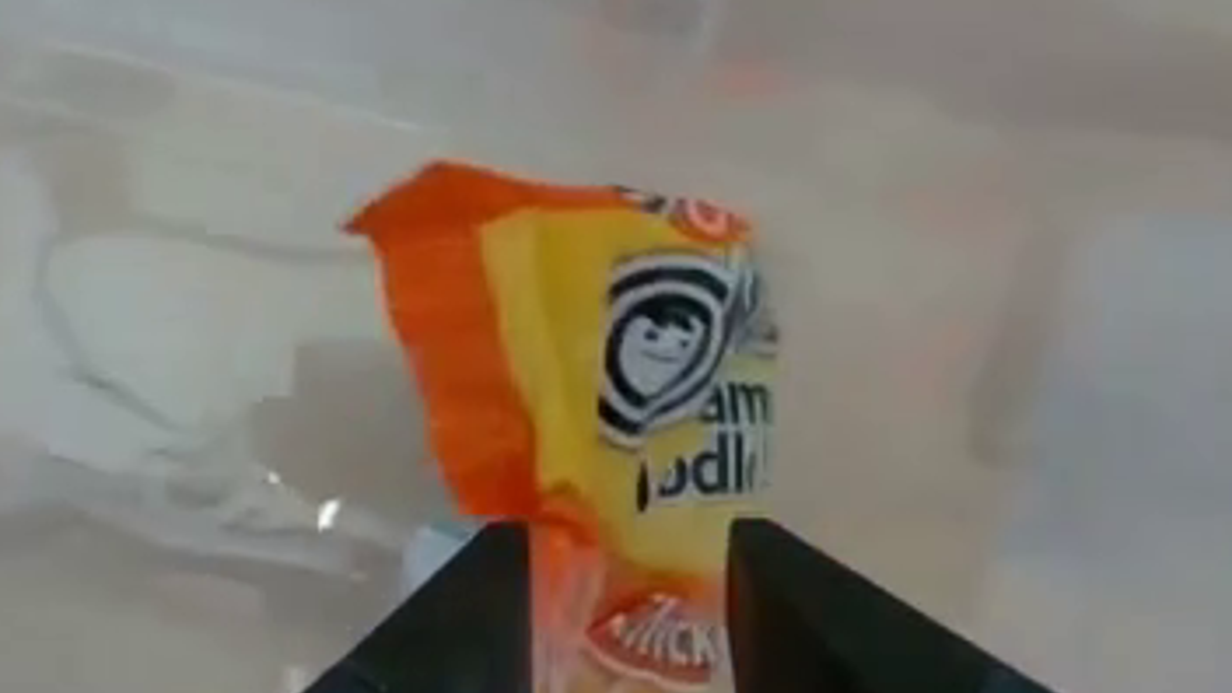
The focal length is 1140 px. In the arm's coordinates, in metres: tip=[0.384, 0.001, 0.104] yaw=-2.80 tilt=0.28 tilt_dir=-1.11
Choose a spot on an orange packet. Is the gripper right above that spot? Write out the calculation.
Orange packet: at (607, 488)
Where the gripper would land: (637, 536)
Offset right in the image ≈ -0.002 m
Offset up in the image ≈ 0.005 m
Image right, in the arm's axes = (cos(yaw), sin(yaw)) = (cos(-2.80), sin(-2.80)) = (-0.942, -0.335)
Image up, in the arm's axes = (-sin(yaw), cos(yaw)) = (0.335, -0.942)
Move = offset right × image right + offset up × image up = -0.002 × (-0.942, -0.335) + 0.005 × (0.335, -0.942) = (0.004, -0.004) m
Goal = tip + move = (0.384, 0.001) + (0.004, -0.004) = (0.388, -0.003) m
Distance to move = √(0.004² + (-0.004)²) = 0.006 m
Lined up (within 0.02 m)? 0.006 < 0.02, so yes
